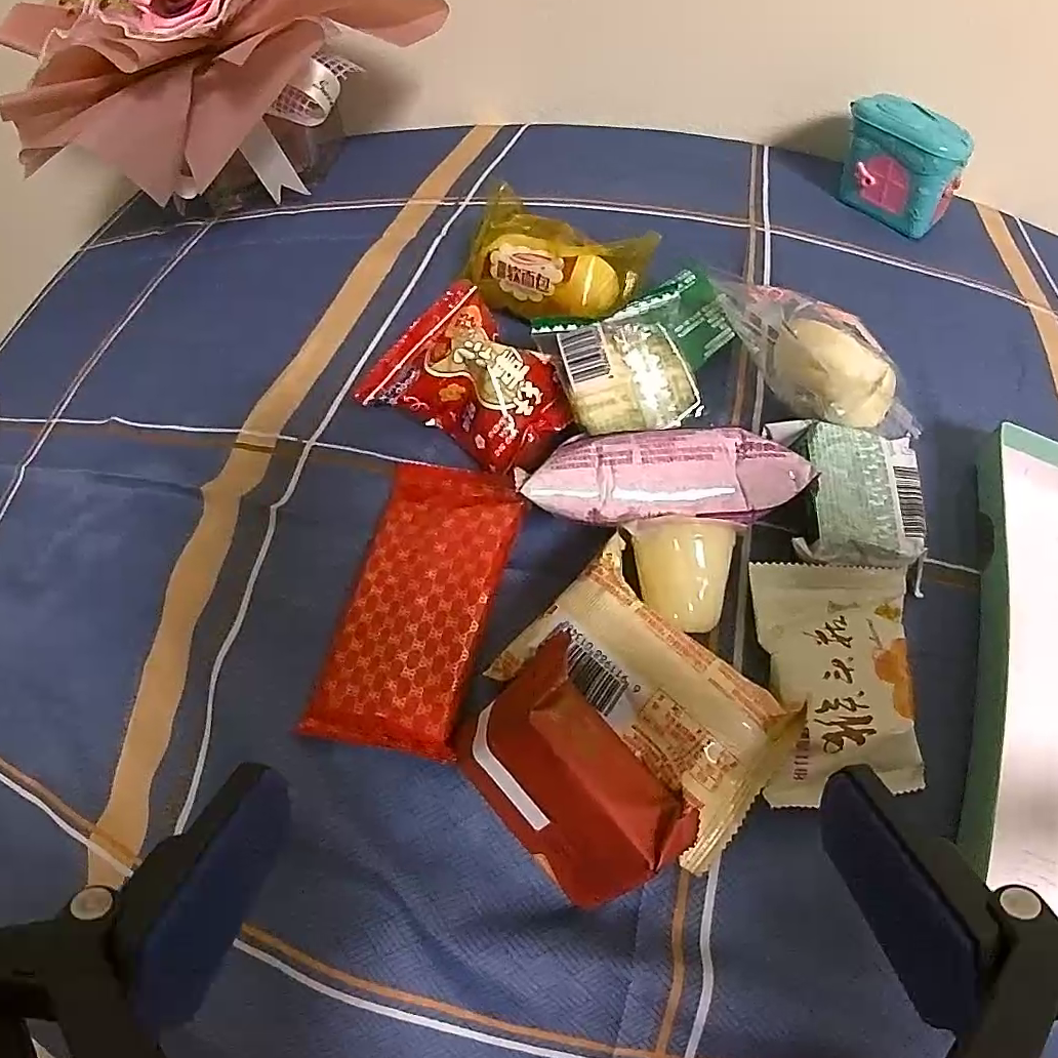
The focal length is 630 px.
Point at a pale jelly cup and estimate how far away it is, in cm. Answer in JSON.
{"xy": [683, 572], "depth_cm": 21.1}
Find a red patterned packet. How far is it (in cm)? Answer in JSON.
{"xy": [416, 613], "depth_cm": 22.6}
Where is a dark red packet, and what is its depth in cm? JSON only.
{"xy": [575, 798], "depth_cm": 16.7}
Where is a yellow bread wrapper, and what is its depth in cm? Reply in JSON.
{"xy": [555, 270], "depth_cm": 26.5}
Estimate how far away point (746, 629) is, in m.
0.23
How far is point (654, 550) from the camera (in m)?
0.21
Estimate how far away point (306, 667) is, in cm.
22.9
